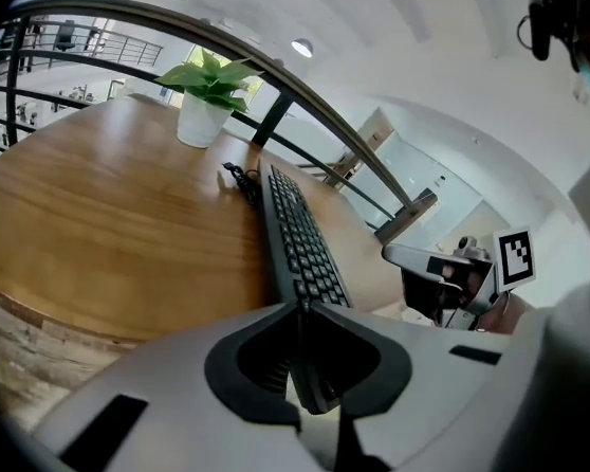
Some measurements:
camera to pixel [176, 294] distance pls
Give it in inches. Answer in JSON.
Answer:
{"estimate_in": 4.8}
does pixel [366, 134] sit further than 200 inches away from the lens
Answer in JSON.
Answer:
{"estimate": false}
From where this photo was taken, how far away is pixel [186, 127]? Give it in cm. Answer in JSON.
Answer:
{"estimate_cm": 24.1}
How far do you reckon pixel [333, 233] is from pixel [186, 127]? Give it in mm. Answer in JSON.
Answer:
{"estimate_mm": 411}
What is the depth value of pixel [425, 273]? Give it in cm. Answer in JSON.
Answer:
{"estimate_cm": 14.1}
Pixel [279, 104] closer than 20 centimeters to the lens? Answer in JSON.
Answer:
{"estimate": false}
